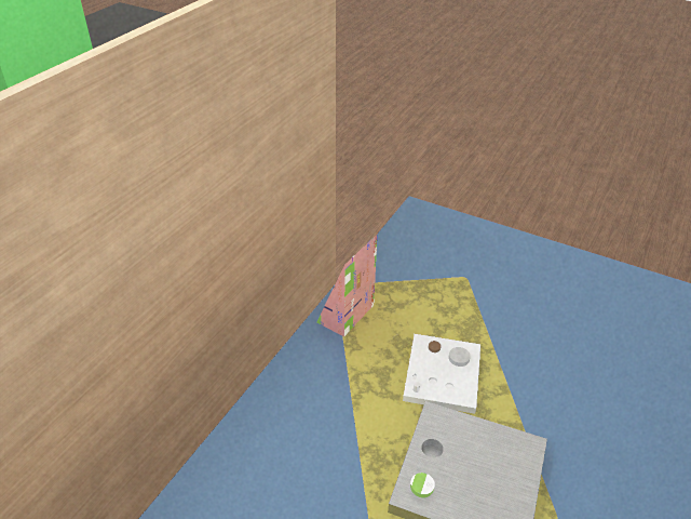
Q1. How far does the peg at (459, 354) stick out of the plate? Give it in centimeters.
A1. 1.0 cm

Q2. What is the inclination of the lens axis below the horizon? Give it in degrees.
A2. 40 deg

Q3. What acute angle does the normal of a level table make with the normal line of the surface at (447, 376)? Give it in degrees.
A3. 0 deg

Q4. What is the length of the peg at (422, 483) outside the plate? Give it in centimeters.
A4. 1.0 cm

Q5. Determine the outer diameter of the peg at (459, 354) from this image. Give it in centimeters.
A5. 3.8 cm

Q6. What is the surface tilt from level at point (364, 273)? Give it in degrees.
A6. 90 deg

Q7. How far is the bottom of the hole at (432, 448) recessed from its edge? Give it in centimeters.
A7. 1.7 cm

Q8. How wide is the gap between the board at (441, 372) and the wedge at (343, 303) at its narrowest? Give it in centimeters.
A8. 11.3 cm

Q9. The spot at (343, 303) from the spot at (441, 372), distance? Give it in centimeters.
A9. 21.5 cm

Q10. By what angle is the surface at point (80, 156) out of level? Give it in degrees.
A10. 90 deg

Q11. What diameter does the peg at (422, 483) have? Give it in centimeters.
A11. 3.6 cm

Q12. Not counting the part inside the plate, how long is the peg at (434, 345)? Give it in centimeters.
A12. 0.7 cm

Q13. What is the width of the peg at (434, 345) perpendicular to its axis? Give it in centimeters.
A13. 2.3 cm

